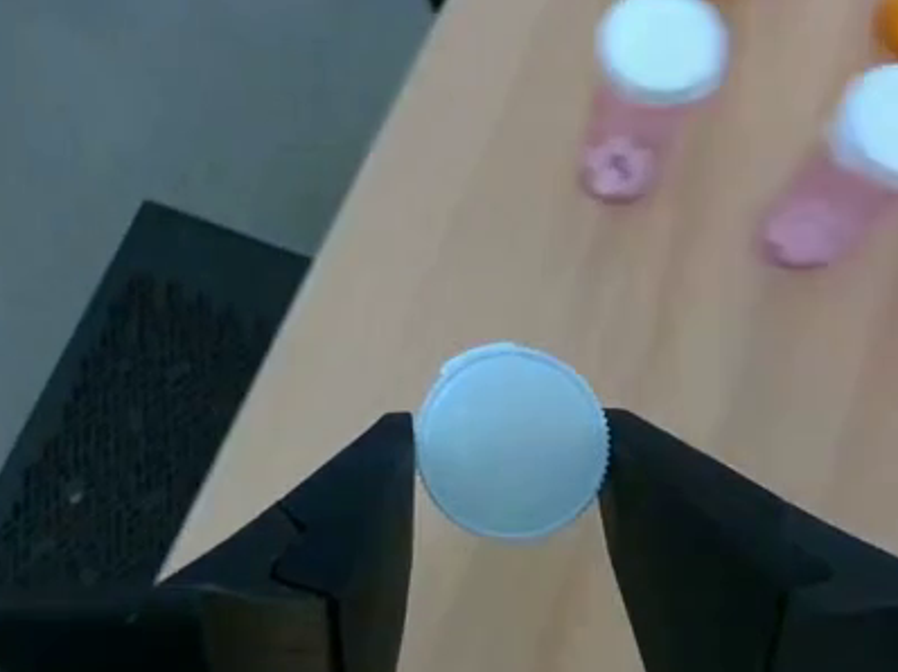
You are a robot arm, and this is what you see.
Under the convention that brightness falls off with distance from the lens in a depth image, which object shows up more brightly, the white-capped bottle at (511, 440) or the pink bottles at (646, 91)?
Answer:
the white-capped bottle
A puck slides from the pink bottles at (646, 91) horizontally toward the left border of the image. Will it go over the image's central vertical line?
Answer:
yes
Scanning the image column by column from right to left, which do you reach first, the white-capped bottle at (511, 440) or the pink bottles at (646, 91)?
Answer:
the pink bottles
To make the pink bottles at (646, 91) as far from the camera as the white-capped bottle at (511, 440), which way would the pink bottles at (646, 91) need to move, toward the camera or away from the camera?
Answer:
toward the camera
